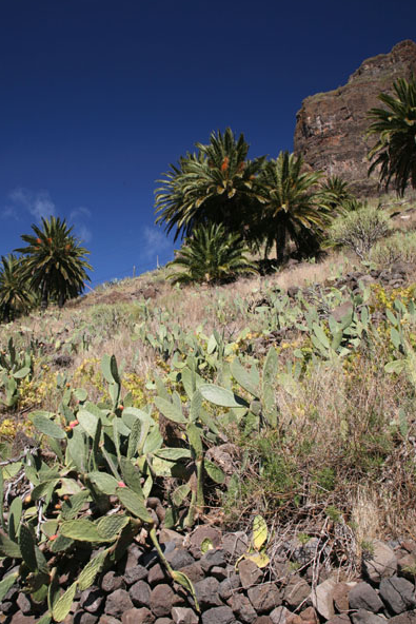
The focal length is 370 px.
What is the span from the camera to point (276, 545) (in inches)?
61.3

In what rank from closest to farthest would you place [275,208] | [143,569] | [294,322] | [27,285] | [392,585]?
[392,585] → [143,569] → [294,322] → [275,208] → [27,285]

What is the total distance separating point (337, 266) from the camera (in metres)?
8.81

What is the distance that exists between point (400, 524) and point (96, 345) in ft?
17.5

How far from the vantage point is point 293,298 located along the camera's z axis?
7069 mm

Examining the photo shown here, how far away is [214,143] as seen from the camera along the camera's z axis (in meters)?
17.5

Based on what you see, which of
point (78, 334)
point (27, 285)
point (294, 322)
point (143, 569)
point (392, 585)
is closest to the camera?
point (392, 585)

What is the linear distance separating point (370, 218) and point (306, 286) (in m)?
7.86

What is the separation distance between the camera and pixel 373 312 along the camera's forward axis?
13.7 ft

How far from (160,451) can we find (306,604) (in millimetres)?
850

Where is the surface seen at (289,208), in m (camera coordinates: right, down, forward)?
(3.64, -4.68, 16.27)

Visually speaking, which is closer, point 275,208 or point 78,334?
point 78,334

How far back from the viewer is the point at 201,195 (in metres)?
17.4

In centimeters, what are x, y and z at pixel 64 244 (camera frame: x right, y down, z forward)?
(-964, -461, 2457)

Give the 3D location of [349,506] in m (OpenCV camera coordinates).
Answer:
(0.61, 0.84, 1.63)

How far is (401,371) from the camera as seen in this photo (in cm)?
242

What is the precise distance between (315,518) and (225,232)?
54.1 feet

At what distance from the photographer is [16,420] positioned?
3552 mm

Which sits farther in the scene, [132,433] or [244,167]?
[244,167]

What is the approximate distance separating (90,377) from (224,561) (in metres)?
2.89

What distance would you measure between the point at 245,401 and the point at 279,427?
0.23 m

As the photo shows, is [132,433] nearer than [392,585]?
No

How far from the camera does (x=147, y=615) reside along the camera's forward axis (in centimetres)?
152
